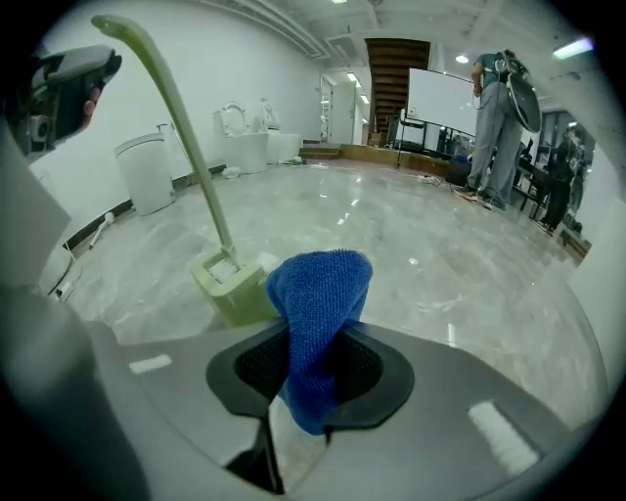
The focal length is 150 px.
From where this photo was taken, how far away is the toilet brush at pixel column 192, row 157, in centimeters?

10.2 centimeters or so.

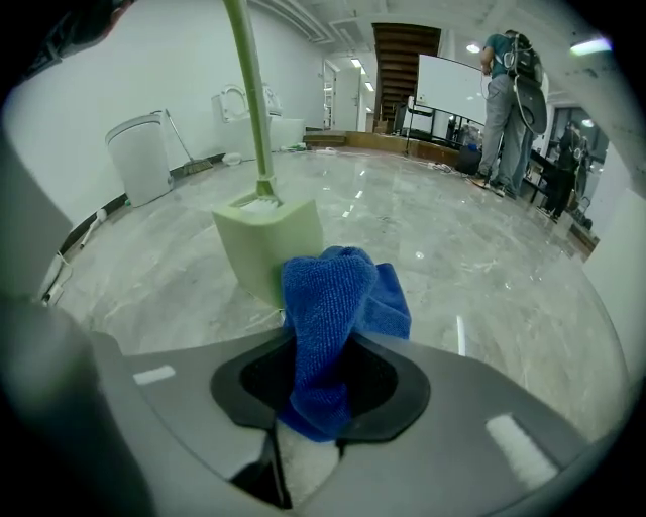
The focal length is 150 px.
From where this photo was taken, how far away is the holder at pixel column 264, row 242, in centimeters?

11.2 centimeters or so.

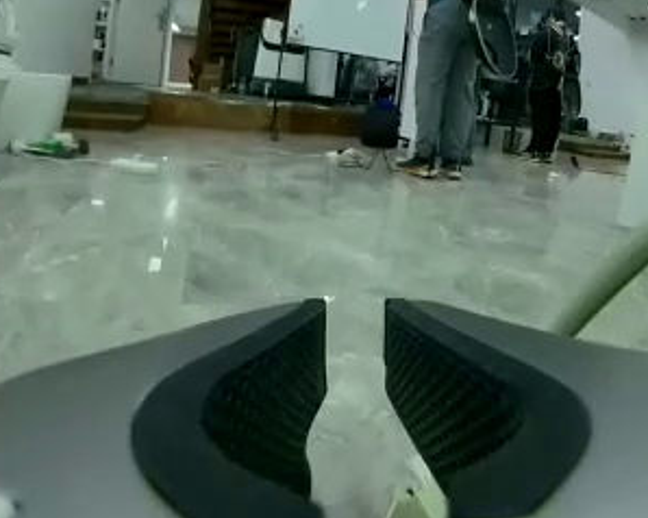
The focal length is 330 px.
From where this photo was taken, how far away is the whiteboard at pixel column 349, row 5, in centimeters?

222.2 centimeters or so.

